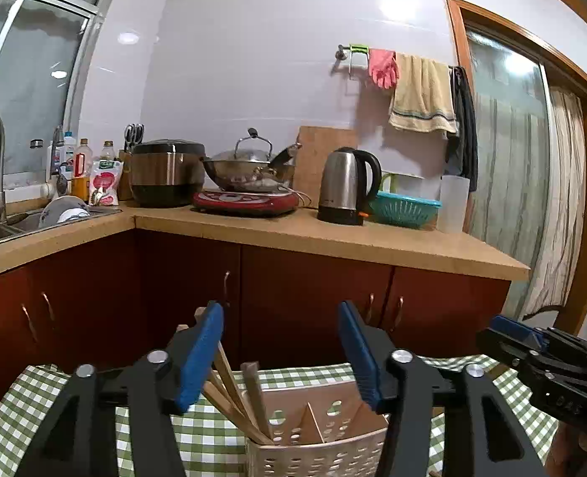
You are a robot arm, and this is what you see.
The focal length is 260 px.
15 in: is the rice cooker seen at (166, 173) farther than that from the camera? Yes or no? Yes.
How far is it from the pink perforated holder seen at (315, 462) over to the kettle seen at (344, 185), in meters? 0.698 m.
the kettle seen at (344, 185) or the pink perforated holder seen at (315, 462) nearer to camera The pink perforated holder.
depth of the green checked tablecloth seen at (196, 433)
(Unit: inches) 9.8 in.
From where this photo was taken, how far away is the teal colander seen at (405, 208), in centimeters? 79.9 cm.
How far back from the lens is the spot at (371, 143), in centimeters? 103.3 cm.
